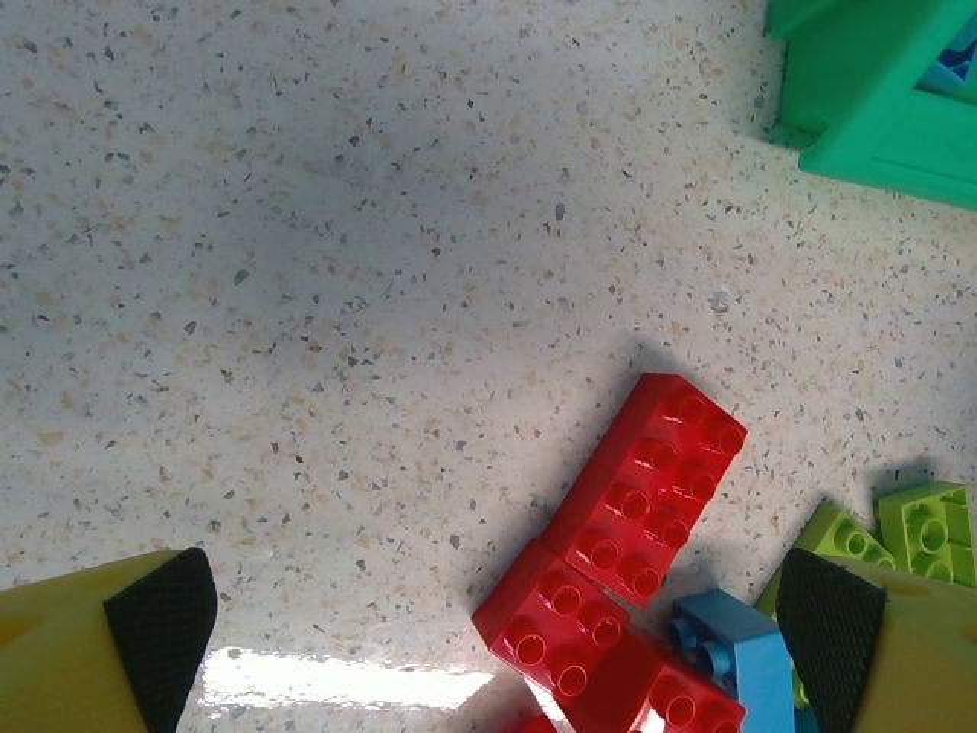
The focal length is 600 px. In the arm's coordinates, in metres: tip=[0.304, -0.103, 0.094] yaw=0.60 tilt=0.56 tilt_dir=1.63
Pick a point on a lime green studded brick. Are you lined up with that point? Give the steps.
Lime green studded brick: pixel (924, 519)
Going straight down, the gripper lands at: (410, 484)
Error right in the picture ≈ 0.182 m
Error up in the picture ≈ -0.021 m
Picture right, in the arm's axes = (cos(yaw), sin(yaw)) = (cos(0.60), sin(0.60)) = (0.825, 0.565)
Picture up, in the arm's axes = (-sin(yaw), cos(yaw)) = (-0.565, 0.825)
Move = error right · picture right + error up · picture up = 0.182 · (0.825, 0.565) + (-0.021) · (-0.565, 0.825) = (0.162, 0.086) m
Target = tip + move = (0.304, -0.103) + (0.162, 0.086) = (0.466, -0.017) m
Length of the move = √(0.162² + 0.086²) = 0.183 m
Lined up (within 0.02 m)? 0.183 ≥ 0.02, so no
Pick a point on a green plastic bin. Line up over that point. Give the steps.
Green plastic bin: pixel (866, 129)
Going straight down, the gripper lands at: (410, 484)
Error right in the picture ≈ 0.123 m
Error up in the picture ≈ 0.101 m
Picture right, in the arm's axes = (cos(yaw), sin(yaw)) = (cos(0.60), sin(0.60)) = (0.825, 0.565)
Picture up, in the arm's axes = (-sin(yaw), cos(yaw)) = (-0.565, 0.825)
Move = error right · picture right + error up · picture up = 0.123 · (0.825, 0.565) + 0.101 · (-0.565, 0.825) = (0.044, 0.153) m
Target = tip + move = (0.304, -0.103) + (0.044, 0.153) = (0.348, 0.050) m
Length of the move = √(0.044² + 0.153²) = 0.159 m
Already lined up (within 0.02 m)? 0.159 ≥ 0.02, so no
